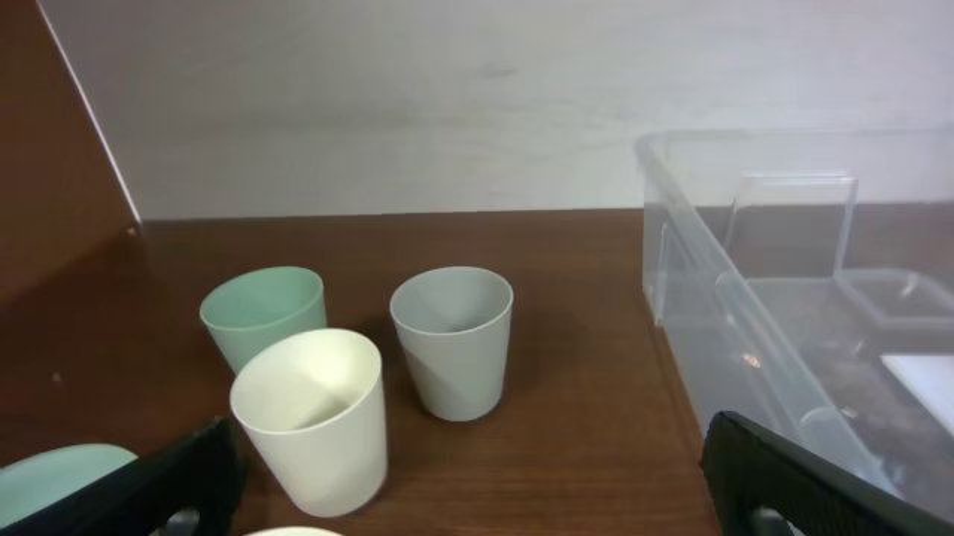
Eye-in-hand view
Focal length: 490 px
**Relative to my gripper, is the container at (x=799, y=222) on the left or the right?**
right

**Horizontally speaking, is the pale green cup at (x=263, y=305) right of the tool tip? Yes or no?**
no

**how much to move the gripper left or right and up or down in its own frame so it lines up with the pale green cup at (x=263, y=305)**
left by 16 cm; down by 11 cm

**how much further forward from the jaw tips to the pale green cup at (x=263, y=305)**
24 cm

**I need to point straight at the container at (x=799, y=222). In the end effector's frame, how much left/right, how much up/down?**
right by 28 cm; down by 7 cm

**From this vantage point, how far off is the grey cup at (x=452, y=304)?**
35 cm

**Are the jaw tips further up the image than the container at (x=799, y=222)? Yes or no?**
no

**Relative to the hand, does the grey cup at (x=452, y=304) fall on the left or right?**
left

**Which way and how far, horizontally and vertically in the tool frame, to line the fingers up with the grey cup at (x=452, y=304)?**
left by 2 cm; down by 10 cm

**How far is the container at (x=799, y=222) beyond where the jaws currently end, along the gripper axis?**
32 cm

